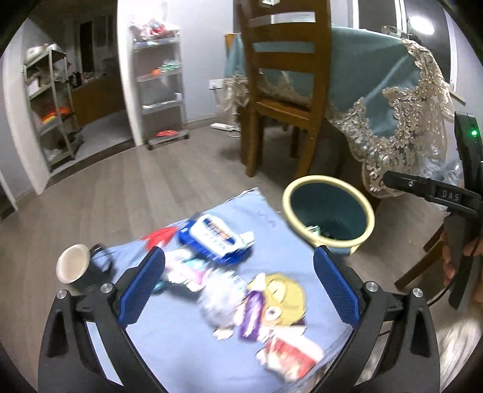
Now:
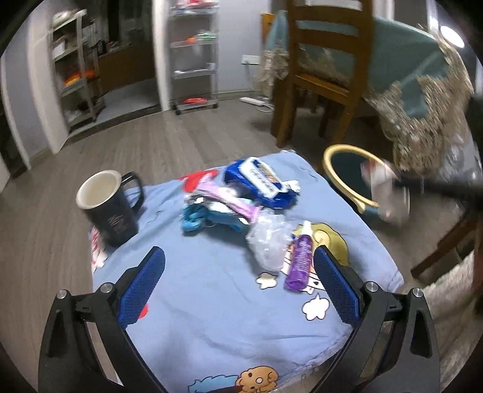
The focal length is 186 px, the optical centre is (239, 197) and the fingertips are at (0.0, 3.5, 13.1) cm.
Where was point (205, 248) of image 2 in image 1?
[167, 306]
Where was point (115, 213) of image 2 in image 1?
[90, 283]
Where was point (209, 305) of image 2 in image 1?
[174, 355]
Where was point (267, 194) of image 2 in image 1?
[217, 255]
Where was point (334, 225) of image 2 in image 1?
[290, 273]
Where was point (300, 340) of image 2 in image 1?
[255, 381]
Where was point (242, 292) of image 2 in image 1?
[200, 344]
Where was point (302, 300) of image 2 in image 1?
[255, 349]
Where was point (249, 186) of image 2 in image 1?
[200, 249]
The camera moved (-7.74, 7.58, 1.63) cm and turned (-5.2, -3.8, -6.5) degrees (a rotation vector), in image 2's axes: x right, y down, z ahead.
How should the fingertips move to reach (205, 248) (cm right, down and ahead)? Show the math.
In image 1: (167, 306)
Lens distortion: too large to triangulate
Depth ≈ 29.3 cm
Right of the camera ≈ -5.6 cm
Down from the camera ≈ 8.3 cm
From the fingertips = (right, down, depth) − fingertips = (-5.6, 8.3, 29.3) − (0.0, 3.5, 13.1) = (-5.6, 4.8, 16.2) cm
Between the fingers? no
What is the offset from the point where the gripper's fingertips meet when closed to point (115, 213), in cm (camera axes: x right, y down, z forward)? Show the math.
In image 1: (90, 283)
Lens distortion: too large to triangulate
Depth ≈ 23.1 cm
Right of the camera ≈ -18.5 cm
Down from the camera ≈ 2.3 cm
From the fingertips = (right, down, depth) − fingertips = (-18.5, 2.3, 23.1) − (0.0, 3.5, 13.1) = (-18.5, -1.2, 10.0) cm
Between the fingers? no
